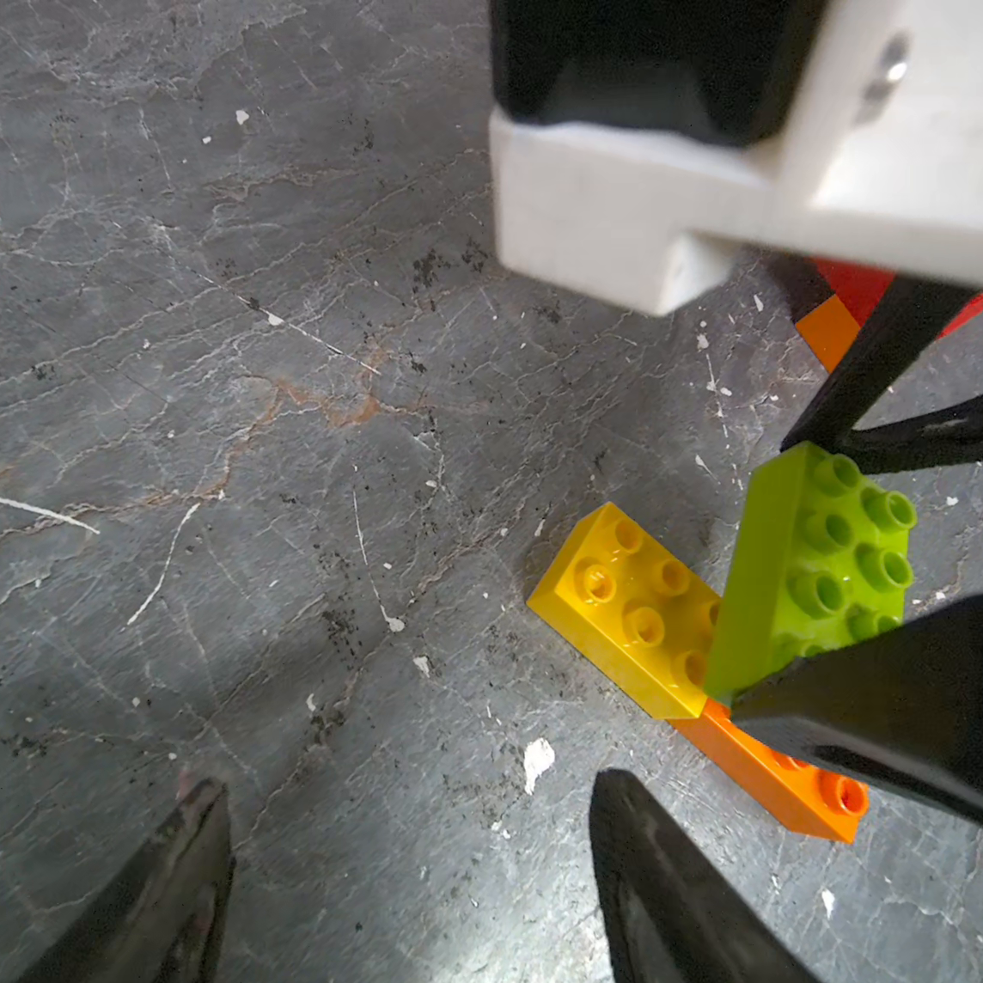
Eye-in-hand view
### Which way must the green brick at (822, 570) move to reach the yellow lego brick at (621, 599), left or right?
left

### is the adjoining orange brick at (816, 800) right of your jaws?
Yes.

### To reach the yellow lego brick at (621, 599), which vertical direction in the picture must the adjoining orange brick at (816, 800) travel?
up

